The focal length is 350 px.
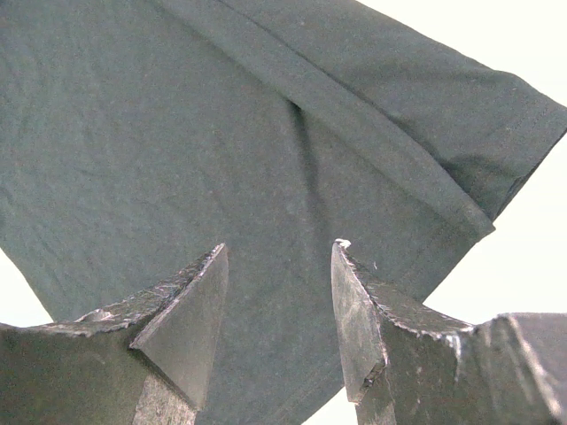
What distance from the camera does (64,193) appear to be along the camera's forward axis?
0.35 m

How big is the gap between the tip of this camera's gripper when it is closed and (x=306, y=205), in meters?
0.12

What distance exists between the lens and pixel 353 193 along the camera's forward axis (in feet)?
0.82

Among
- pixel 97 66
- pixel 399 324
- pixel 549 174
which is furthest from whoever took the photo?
pixel 97 66

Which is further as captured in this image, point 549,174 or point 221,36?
point 221,36

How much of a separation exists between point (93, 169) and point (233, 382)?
0.24 meters

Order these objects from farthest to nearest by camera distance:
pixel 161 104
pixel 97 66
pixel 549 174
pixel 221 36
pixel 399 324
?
1. pixel 97 66
2. pixel 161 104
3. pixel 221 36
4. pixel 549 174
5. pixel 399 324

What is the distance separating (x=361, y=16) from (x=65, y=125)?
0.31m

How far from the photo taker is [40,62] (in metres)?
0.37

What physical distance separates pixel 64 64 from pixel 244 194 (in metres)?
0.25

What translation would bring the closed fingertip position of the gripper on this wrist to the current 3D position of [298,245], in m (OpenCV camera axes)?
(0.011, 0.008, 0.115)

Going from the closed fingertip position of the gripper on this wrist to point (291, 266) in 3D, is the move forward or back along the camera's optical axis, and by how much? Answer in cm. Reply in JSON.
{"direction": "forward", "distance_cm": 11.7}

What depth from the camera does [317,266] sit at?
0.26m

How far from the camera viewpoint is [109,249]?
33.2 cm

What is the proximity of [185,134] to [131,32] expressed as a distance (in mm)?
119

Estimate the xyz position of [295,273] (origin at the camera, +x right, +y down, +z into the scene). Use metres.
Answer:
(0.004, 0.047, 0.265)

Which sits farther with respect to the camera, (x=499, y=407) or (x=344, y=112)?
(x=344, y=112)

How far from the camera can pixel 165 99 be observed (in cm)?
31.0

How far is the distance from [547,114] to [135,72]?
0.33 metres

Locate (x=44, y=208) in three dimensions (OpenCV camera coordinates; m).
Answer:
(-0.260, -0.002, 0.364)

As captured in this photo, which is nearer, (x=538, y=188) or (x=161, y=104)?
(x=538, y=188)

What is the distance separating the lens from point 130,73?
0.32 meters

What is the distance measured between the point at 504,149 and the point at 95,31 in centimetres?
37.5

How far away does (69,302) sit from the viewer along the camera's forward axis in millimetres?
350

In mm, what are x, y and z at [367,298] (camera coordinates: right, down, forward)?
(19, 22, 88)

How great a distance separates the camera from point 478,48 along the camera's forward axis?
224 millimetres

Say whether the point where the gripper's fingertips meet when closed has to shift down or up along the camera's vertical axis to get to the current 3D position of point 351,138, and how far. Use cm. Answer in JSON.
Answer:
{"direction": "up", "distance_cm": 6.8}
